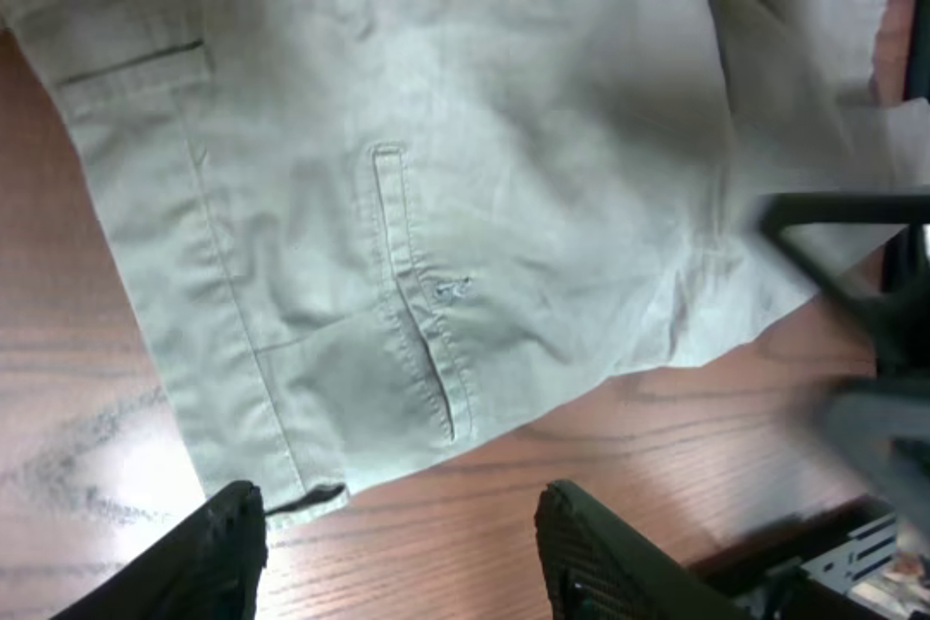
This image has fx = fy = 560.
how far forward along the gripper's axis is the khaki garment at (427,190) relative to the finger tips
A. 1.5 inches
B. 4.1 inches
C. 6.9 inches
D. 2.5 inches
C
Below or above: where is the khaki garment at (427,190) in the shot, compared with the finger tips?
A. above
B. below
A
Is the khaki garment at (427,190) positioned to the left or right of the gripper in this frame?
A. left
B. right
B
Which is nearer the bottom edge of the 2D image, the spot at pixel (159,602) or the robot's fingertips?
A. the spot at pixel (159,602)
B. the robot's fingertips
A
